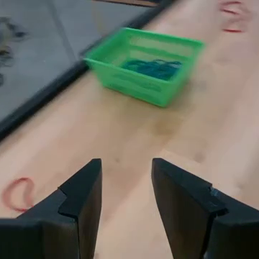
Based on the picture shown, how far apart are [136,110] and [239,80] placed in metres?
0.168

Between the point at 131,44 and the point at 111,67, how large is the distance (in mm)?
109

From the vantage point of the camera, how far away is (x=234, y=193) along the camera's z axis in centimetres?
25.4

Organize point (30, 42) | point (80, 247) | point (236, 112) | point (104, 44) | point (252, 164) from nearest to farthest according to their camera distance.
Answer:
point (80, 247)
point (252, 164)
point (236, 112)
point (104, 44)
point (30, 42)

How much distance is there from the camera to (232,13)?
0.534 metres

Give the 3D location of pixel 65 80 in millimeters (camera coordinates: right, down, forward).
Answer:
(-113, -86, 399)

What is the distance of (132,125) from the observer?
0.332 metres

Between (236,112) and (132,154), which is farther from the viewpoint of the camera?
(236,112)

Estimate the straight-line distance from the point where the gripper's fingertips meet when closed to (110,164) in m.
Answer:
0.184

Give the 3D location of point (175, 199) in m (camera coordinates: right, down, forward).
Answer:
(0.015, 0.024, 0.080)

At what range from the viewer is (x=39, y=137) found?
331 mm

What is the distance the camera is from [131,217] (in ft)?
0.798

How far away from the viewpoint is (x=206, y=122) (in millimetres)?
325

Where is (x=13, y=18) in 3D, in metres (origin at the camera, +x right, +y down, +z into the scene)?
(-1.528, -1.465, 2.937)

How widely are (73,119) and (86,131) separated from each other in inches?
1.43

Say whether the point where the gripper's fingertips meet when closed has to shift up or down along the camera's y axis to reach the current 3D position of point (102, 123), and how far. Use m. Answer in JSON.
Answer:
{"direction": "up", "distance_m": 0.028}

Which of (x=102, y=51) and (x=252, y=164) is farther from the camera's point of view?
(x=102, y=51)

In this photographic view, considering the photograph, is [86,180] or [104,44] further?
[104,44]

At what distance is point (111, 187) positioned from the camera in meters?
0.268

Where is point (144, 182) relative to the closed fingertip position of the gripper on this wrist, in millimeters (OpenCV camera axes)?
(18, 40, 160)

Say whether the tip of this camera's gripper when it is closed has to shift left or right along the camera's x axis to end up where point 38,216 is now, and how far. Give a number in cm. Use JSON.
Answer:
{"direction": "left", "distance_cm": 2.1}

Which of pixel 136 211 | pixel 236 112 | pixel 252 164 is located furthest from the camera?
pixel 236 112

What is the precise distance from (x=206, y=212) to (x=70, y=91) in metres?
0.369

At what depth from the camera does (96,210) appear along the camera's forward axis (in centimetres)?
9.0

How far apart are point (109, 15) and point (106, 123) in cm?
266.2

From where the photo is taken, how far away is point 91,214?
0.079m

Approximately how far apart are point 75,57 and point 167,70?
1.878 meters
